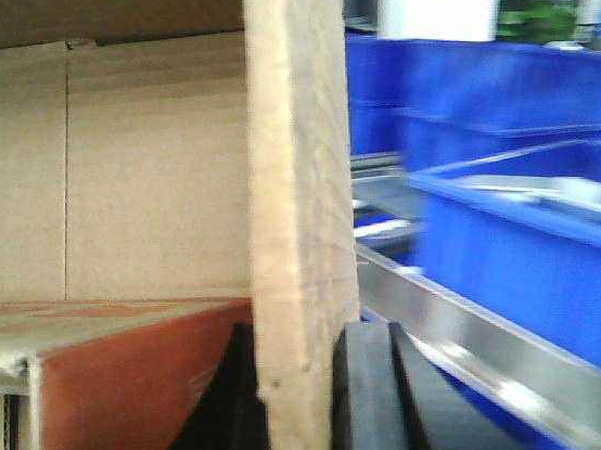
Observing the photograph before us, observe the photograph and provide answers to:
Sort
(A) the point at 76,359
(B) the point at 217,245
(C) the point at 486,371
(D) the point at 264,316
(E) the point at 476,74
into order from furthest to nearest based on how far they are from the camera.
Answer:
(E) the point at 476,74 > (C) the point at 486,371 > (B) the point at 217,245 > (A) the point at 76,359 > (D) the point at 264,316

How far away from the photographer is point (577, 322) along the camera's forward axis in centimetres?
55.7

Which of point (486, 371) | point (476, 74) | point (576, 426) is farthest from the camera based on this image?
point (476, 74)

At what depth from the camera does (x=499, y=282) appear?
63.4cm

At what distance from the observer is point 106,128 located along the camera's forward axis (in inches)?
11.82

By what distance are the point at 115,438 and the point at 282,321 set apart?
97 mm

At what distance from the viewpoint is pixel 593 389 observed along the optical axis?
0.54m

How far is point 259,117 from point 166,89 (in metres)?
0.24

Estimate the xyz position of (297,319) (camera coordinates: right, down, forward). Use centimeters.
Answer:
(0.0, 1.2, 6.9)

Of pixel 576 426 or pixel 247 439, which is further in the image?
pixel 576 426

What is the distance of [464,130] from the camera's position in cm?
102.4

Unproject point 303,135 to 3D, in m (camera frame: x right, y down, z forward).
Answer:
(0.000, -0.013, 0.079)

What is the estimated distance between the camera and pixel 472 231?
657 mm

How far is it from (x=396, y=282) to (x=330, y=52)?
0.65m

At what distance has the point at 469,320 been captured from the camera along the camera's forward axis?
0.66 meters

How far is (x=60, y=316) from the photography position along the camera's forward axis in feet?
0.69

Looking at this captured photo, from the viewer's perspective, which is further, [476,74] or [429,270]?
[476,74]

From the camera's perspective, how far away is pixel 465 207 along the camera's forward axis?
658 mm

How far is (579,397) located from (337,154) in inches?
21.31

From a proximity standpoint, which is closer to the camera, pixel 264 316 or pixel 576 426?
pixel 264 316

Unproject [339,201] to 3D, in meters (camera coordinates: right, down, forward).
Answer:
(0.009, -0.006, 0.127)

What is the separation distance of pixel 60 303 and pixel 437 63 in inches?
38.22

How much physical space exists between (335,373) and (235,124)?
21.5 cm
